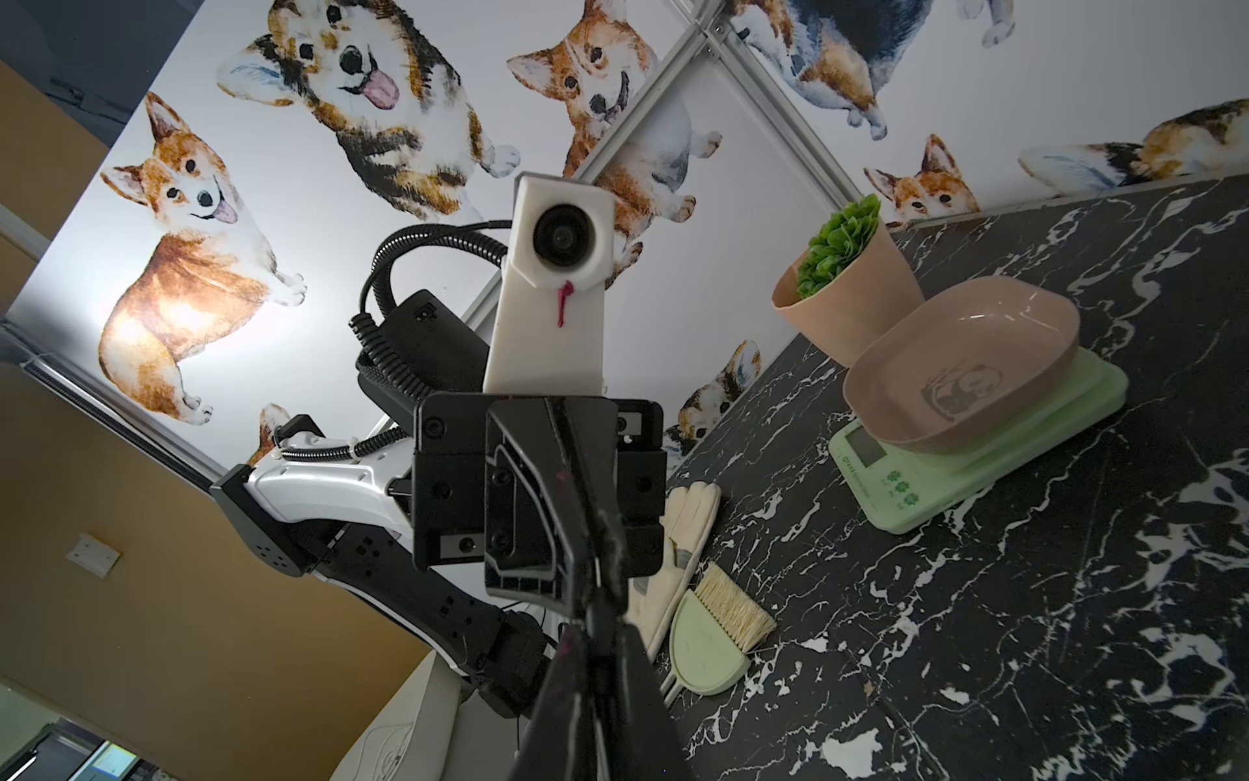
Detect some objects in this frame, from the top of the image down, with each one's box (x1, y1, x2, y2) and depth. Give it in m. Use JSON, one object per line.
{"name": "potted green plant", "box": [772, 194, 924, 368], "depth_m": 0.436}
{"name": "green kitchen scale", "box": [829, 348, 1128, 534], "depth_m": 0.361}
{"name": "white wall switch", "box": [66, 533, 120, 579], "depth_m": 0.938}
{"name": "green brush", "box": [661, 562, 776, 706], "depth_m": 0.442}

